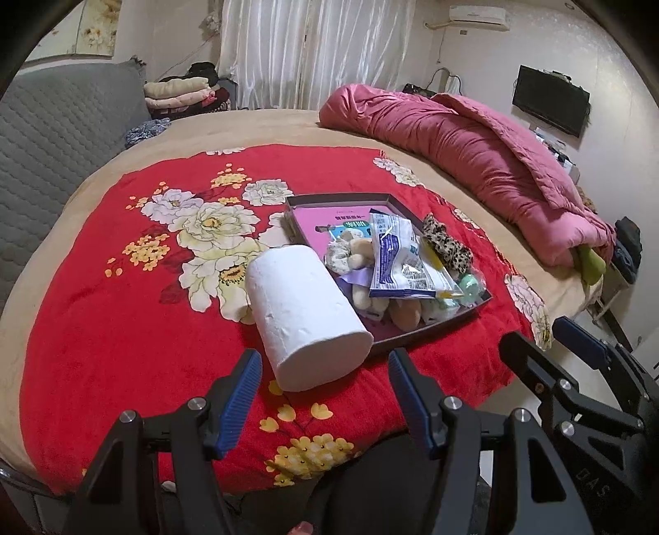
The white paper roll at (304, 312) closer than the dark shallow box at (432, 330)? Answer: yes
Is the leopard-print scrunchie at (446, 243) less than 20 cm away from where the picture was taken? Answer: no
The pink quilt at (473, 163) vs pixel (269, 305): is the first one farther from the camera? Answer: yes
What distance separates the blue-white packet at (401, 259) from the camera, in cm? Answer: 25.5 cm
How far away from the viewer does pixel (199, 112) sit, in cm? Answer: 133.7 cm
